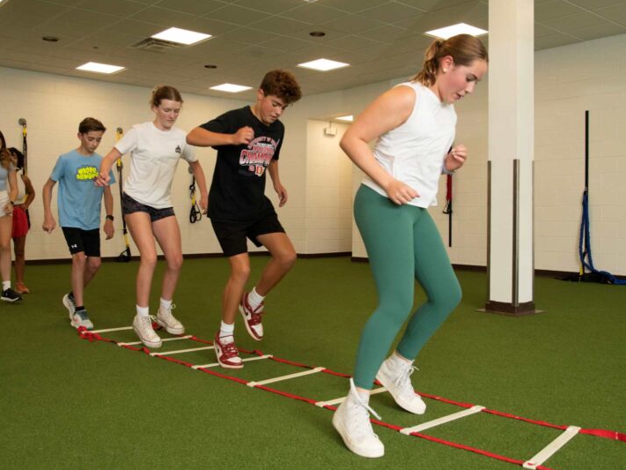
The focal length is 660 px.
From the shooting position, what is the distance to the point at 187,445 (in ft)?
7.04

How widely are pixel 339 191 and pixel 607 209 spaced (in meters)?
5.75

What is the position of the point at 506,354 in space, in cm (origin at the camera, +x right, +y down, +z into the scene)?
(107, 66, 364)

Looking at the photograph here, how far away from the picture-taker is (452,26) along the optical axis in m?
7.66

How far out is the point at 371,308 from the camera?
5475mm

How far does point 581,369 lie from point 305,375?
1.39 m

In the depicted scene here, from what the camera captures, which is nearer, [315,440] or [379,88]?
[315,440]

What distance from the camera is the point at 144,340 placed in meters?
3.72

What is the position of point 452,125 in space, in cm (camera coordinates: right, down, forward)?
(48, -38, 230)

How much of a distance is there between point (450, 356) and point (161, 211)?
6.12ft

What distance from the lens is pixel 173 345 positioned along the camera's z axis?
3.83 m

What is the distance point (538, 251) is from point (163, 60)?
18.8 ft

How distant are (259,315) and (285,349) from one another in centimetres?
27

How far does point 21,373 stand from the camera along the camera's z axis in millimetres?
3114

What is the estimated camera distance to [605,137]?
7.99m

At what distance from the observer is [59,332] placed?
4.20 m

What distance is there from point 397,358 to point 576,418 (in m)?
0.70

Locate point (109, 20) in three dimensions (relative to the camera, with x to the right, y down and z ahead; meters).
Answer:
(-2.29, -2.41, 7.40)

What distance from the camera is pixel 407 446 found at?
7.03 feet

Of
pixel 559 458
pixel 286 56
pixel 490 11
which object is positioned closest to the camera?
pixel 559 458

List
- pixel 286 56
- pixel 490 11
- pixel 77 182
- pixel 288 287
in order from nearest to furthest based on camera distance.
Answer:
pixel 77 182 → pixel 490 11 → pixel 288 287 → pixel 286 56

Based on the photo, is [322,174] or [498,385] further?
[322,174]

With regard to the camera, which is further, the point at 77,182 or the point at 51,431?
the point at 77,182
